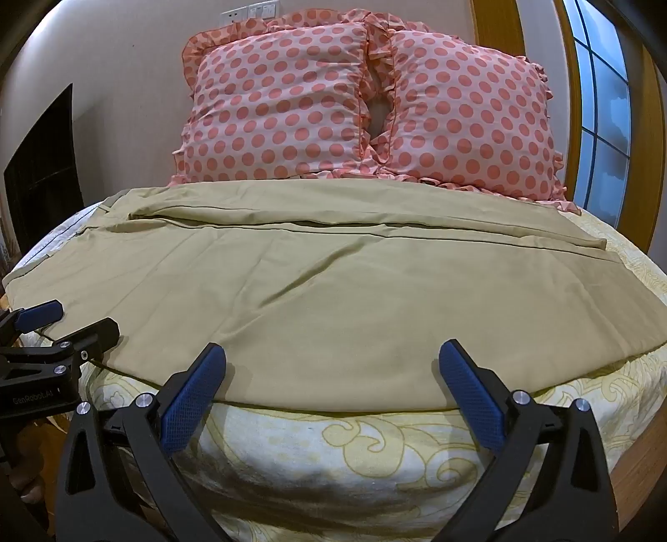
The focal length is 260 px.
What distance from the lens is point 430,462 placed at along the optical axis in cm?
6.9

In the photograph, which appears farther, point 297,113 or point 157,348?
point 297,113

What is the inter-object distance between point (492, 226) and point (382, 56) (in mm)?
467

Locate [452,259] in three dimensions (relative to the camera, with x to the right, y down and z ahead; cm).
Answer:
(9.7, -1.0, 19.1)

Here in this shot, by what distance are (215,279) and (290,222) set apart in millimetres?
109

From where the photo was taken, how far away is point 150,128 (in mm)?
558

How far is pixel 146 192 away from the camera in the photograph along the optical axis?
461mm

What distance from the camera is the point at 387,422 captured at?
86mm

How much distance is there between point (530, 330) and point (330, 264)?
0.146m

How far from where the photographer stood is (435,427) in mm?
81

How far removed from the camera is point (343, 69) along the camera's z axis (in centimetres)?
40.9

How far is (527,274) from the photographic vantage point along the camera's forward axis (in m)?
0.167

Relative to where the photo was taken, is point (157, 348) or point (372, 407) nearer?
point (372, 407)

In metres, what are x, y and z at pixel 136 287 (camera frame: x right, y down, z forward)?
(-0.162, 0.013, 0.165)

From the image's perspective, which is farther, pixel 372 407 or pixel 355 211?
pixel 355 211

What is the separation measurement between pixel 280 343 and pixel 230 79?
0.586 meters

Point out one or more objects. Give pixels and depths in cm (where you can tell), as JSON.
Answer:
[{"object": "yellow-patterned sheet", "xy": [375, 450], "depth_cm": 7.6}, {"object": "dark panel", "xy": [42, 174]}]

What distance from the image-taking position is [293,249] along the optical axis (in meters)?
0.209
